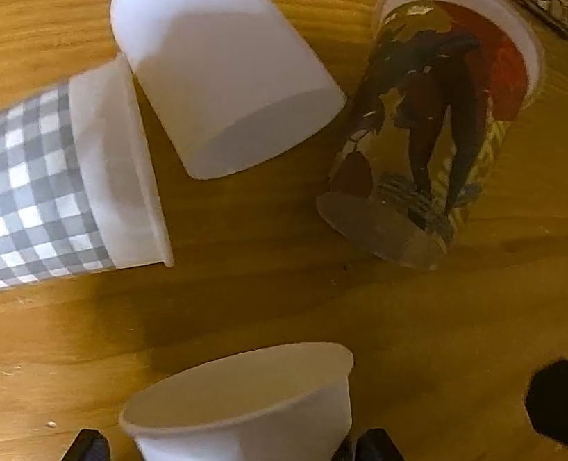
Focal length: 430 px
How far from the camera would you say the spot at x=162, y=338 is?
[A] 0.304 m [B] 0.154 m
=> B
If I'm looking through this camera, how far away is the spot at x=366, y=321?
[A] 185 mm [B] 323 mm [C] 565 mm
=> A
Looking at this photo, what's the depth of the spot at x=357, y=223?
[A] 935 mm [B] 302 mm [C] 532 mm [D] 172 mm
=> D
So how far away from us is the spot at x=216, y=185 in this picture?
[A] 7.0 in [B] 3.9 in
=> A
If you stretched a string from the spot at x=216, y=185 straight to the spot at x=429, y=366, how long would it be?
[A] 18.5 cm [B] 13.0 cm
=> B
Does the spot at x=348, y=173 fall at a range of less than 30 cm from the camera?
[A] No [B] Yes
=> B
